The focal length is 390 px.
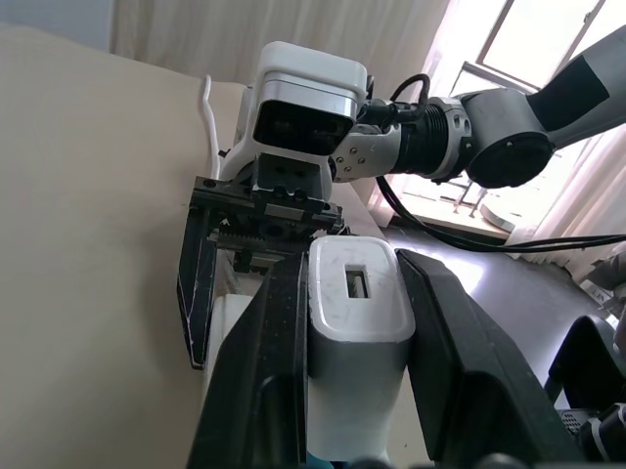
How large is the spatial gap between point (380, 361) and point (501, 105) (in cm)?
29.3

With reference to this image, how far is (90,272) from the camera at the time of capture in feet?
0.630

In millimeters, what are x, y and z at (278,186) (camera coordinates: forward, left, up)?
(176, 16, 23)

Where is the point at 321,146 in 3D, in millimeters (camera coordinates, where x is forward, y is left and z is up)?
(175, -4, 41)

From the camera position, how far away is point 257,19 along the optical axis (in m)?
1.182

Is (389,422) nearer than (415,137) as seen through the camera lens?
Yes

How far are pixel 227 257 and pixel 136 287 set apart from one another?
0.047 meters

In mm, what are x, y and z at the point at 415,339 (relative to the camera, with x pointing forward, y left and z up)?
(78, -21, -21)

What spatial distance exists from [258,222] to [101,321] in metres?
0.083

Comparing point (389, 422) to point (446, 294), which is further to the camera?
point (389, 422)

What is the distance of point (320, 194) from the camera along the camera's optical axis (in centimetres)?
18.4

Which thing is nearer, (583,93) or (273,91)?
(273,91)

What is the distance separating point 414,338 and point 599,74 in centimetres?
30.0

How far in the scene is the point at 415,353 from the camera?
7.8cm

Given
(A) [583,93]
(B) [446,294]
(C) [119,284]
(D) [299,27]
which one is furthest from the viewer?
(D) [299,27]

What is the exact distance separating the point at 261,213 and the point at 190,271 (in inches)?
1.74

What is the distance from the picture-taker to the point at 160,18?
1123 millimetres

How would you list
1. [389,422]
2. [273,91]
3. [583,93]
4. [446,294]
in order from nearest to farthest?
1. [446,294]
2. [389,422]
3. [273,91]
4. [583,93]

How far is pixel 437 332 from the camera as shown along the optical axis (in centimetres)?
6.7

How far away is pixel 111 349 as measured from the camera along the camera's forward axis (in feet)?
0.523

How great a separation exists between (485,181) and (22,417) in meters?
0.331

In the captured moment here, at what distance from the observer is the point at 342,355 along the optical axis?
0.076m

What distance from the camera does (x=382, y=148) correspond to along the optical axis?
11.75 inches
